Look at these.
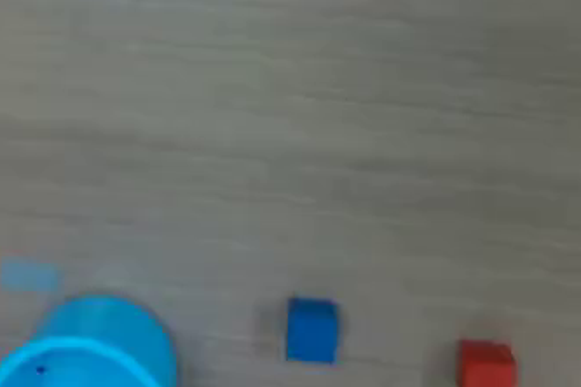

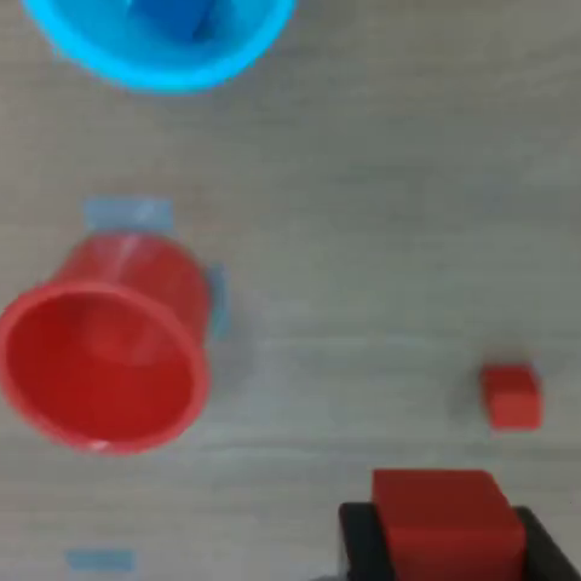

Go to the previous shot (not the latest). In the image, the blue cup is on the left.
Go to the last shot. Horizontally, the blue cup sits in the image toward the left.
